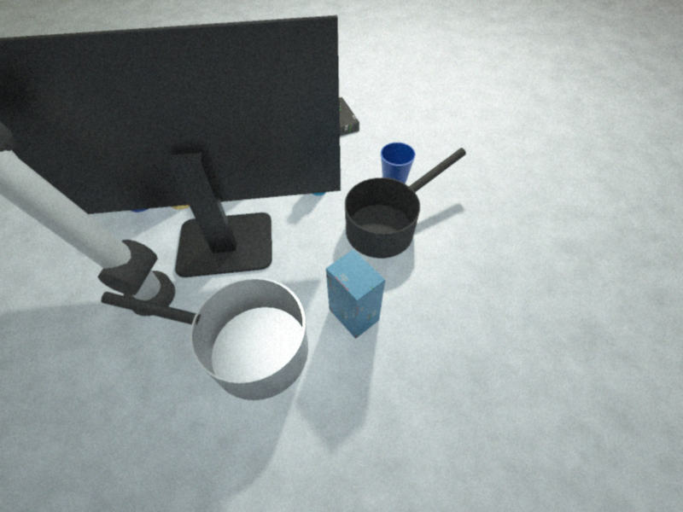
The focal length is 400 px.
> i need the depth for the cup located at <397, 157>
About 102.5 cm.
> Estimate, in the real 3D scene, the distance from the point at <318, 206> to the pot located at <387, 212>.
About 17.4 cm.
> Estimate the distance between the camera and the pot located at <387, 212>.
About 99.0 cm.
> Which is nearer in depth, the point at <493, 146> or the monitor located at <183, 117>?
The monitor located at <183, 117>.
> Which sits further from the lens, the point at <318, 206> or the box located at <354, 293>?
The point at <318, 206>.
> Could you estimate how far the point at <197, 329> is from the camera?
About 71.6 cm.
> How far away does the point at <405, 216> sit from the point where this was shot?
About 98.1 cm.
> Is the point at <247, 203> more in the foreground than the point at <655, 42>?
Yep.
